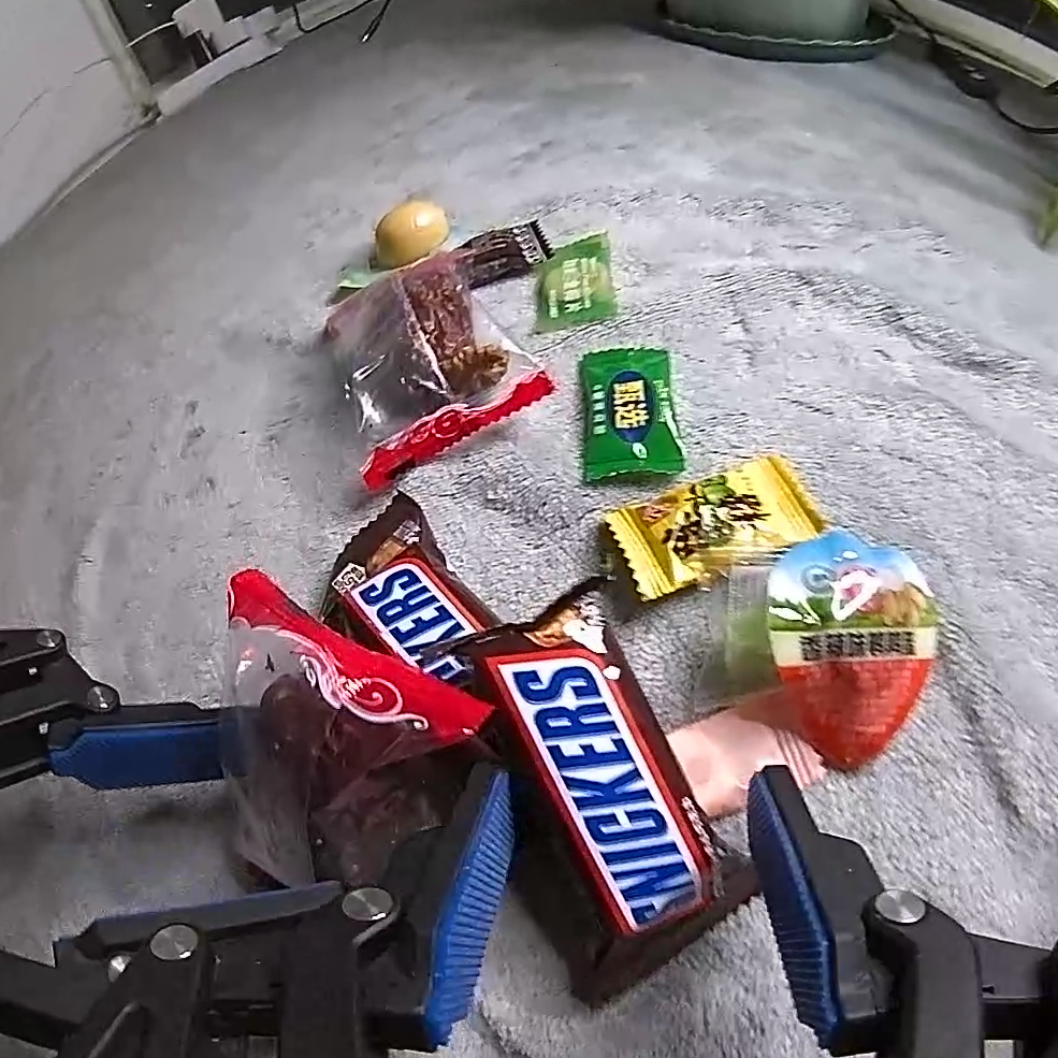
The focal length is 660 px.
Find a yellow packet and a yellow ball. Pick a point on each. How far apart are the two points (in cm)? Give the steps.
Yellow packet: at (708, 524), depth ~ 15.2 cm
Yellow ball: at (408, 227), depth ~ 20.1 cm
Gap across the image ~ 15.4 cm
Depth gap = 20.1 - 15.2 = 4.9 cm
Distance = sqrt(gap across the image**2 + depth gap**2) = sqrt(15.4**2 + 4.9**2) = 16.2 cm
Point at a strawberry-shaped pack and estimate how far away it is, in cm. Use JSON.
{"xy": [848, 652], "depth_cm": 12.8}
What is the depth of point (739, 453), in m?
0.169
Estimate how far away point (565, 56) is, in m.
0.291
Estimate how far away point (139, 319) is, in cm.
23.6
